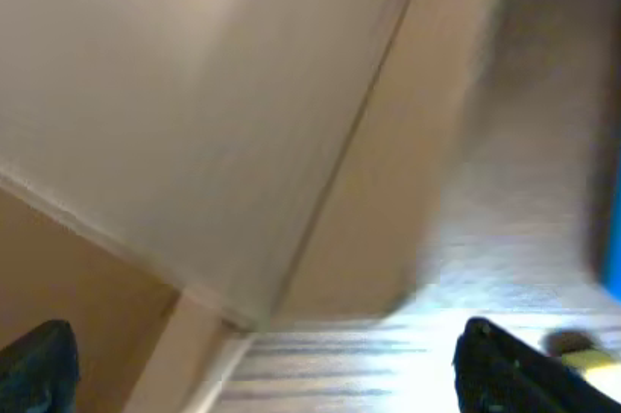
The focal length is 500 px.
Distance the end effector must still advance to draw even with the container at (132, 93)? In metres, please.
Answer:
0.105 metres
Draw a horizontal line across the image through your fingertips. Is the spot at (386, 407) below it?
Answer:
yes
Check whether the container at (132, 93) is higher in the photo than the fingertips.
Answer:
yes
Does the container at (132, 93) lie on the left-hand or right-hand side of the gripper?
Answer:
left
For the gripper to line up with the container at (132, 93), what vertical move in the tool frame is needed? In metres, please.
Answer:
up 0.018 metres
